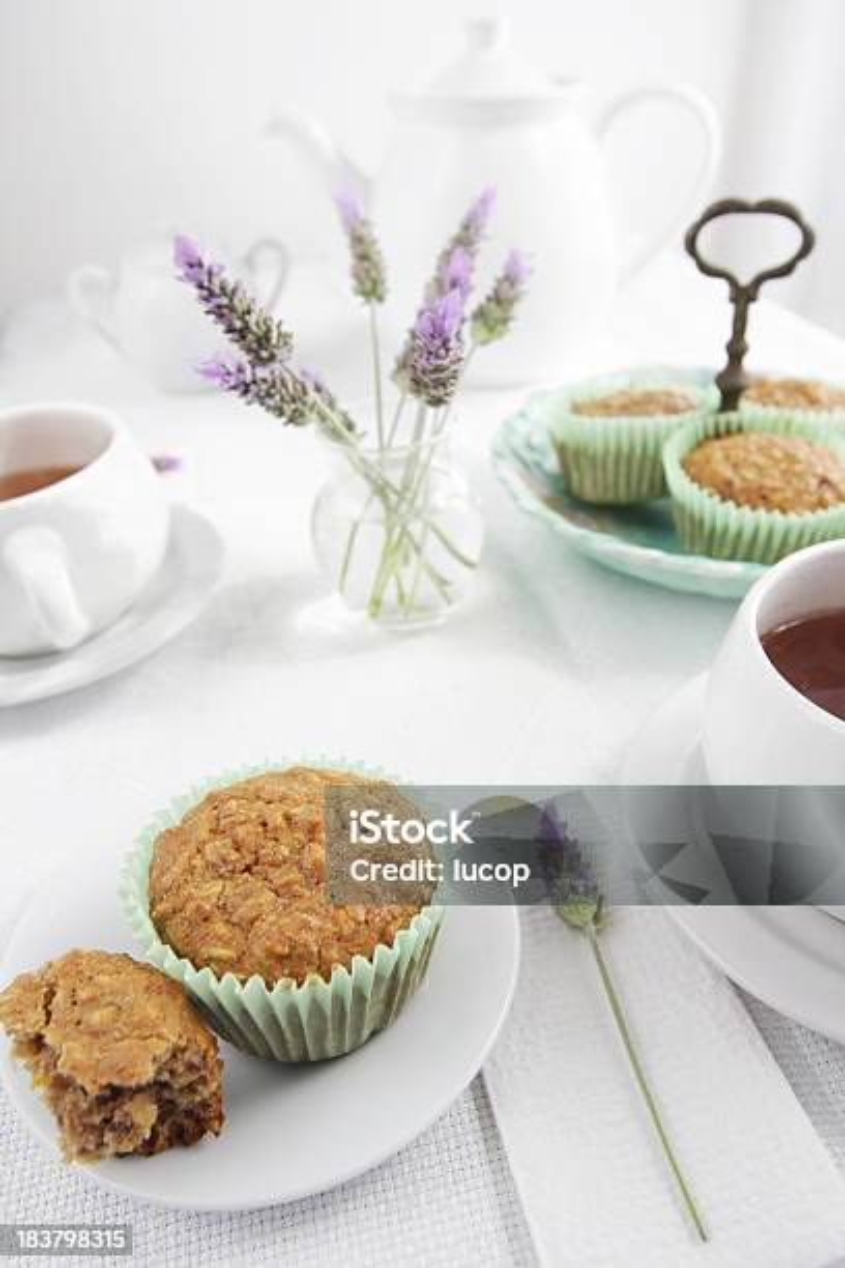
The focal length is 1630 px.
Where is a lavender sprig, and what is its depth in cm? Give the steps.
Location: (593, 920)
Edges: (547, 804), (705, 1240)
Size in the image = sqrt((705 - 547)**2 + (1240 - 804)**2) = 464 px
Physical size ~ 12.3 cm
Depth = focal length * physical size / size in the image = 1630 * 12.3 / 464 = 43.2 cm
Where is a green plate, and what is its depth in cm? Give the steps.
Location: (605, 523)
Edges: (493, 438), (740, 597)
Size in the image = sqrt((740 - 493)**2 + (597 - 438)**2) = 294 px
Physical size ~ 10.9 cm
Depth = focal length * physical size / size in the image = 1630 * 10.9 / 294 = 60.4 cm
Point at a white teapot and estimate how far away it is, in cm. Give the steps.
Location: (527, 185)
Edges: (282, 114), (647, 260)
Size in the image = sqrt((647 - 282)**2 + (260 - 114)**2) = 393 px
Physical size ~ 16.8 cm
Depth = focal length * physical size / size in the image = 1630 * 16.8 / 393 = 69.7 cm
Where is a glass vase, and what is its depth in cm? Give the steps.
Location: (398, 533)
Edges: (384, 448), (415, 626)
Size in the image = sqrt((415 - 384)**2 + (626 - 448)**2) = 181 px
Physical size ~ 6.2 cm
Depth = focal length * physical size / size in the image = 1630 * 6.2 / 181 = 55.8 cm
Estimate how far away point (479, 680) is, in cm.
53.4
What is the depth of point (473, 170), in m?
0.69
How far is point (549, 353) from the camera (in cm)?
72.9
